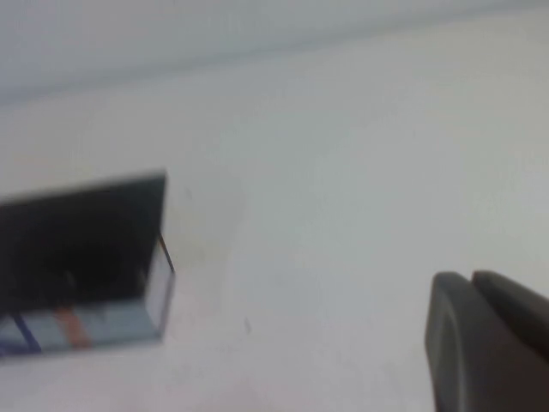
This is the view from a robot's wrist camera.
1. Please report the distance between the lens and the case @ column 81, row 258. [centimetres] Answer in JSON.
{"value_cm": 35.8}
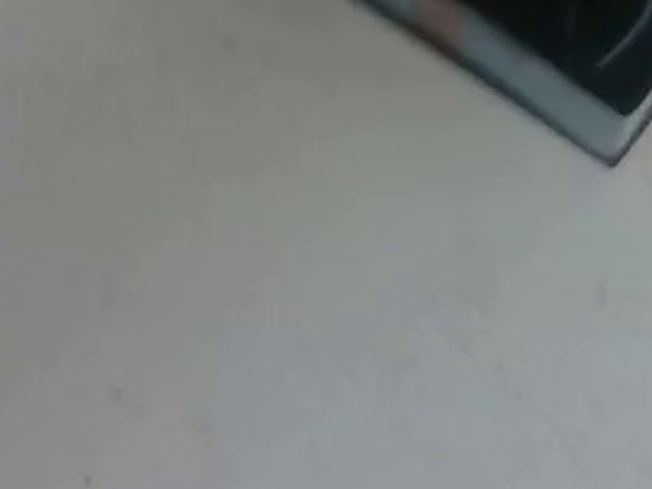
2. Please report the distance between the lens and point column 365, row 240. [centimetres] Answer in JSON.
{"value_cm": 41.6}
